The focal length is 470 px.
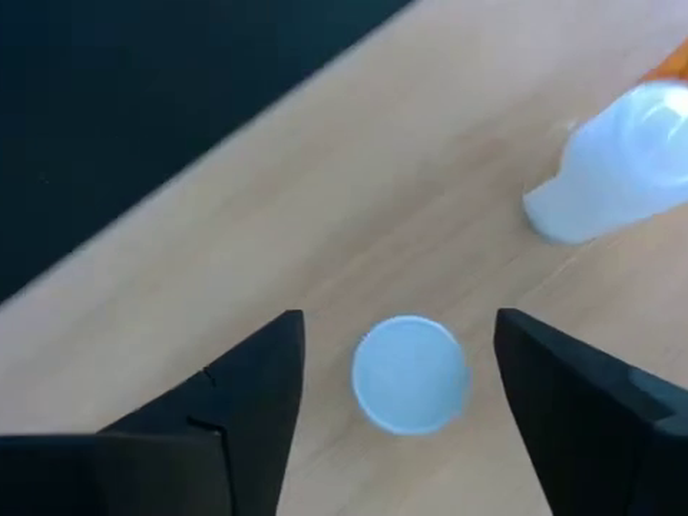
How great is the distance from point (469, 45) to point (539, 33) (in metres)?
0.030

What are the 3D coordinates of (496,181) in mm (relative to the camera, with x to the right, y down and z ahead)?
(59, -29, 176)

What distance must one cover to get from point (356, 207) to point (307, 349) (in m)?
0.055

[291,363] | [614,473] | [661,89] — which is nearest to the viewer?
[614,473]

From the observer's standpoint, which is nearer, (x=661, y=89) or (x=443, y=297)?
(x=661, y=89)

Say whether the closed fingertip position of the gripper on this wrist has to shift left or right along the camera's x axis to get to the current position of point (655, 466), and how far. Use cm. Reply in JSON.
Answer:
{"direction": "right", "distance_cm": 2.2}

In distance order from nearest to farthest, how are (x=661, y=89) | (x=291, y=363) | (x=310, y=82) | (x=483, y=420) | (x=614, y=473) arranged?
1. (x=614, y=473)
2. (x=291, y=363)
3. (x=661, y=89)
4. (x=483, y=420)
5. (x=310, y=82)

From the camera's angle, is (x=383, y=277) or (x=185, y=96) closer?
(x=383, y=277)

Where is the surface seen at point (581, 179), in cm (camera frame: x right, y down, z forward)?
(6.9, -2.3, 13.1)

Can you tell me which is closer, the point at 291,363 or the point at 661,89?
the point at 291,363

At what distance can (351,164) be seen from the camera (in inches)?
7.02

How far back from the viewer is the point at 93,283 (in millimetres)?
174

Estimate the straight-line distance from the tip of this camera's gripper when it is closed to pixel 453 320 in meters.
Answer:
0.065

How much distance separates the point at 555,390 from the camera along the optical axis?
7.8cm

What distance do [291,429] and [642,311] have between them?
0.143 m

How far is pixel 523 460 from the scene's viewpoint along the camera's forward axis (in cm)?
16.0

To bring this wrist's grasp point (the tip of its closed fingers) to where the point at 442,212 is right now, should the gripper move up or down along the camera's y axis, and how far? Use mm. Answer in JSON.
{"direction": "up", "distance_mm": 35}

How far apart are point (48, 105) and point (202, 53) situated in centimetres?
7.9

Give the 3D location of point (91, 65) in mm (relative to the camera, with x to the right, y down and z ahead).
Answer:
(-126, -96, 236)

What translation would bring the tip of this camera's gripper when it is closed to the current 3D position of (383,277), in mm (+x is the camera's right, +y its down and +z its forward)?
(-1, -11, 63)

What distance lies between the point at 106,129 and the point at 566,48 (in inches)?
8.33

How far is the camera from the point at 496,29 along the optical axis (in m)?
0.186

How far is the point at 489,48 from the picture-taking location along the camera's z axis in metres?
0.184

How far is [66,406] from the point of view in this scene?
0.549 ft

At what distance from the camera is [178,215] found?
17.7 centimetres

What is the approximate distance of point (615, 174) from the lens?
0.120 m

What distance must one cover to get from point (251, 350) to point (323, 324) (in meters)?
0.086
